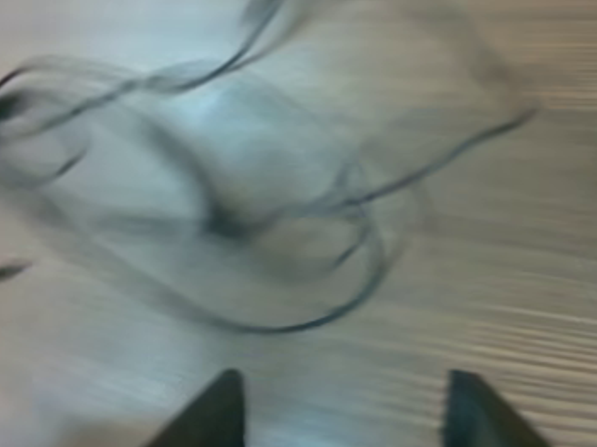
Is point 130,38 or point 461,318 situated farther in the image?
point 130,38

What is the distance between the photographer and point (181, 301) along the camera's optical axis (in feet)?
1.362

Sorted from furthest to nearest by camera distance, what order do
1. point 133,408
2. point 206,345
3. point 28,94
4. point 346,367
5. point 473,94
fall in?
point 28,94
point 133,408
point 206,345
point 346,367
point 473,94

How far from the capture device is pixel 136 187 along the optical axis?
430mm

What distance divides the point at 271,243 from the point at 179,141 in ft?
0.347

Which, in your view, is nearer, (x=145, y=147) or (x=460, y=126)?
(x=460, y=126)

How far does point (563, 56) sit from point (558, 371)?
0.593 feet

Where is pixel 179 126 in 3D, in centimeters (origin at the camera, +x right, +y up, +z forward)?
(-8.6, 7.2, 41.3)

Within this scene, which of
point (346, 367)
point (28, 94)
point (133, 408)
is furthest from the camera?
point (28, 94)

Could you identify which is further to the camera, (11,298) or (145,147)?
(11,298)

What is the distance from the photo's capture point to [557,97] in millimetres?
301

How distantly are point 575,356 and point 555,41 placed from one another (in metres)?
0.181

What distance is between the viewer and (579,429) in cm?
30.1

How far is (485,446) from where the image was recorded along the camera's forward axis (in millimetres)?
73

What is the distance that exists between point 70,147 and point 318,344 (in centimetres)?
25.7

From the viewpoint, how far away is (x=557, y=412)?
0.306 metres

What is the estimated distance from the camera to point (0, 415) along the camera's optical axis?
49.6 centimetres

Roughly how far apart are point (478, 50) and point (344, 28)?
0.295 ft

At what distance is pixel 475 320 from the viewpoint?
12.79 inches

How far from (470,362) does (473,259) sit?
0.062 metres

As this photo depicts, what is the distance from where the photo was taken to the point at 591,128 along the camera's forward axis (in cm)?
29.4

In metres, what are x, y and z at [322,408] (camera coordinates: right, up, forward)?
(0.017, -0.122, 0.369)

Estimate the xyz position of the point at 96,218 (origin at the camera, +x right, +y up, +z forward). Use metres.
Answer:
(-0.156, 0.005, 0.448)
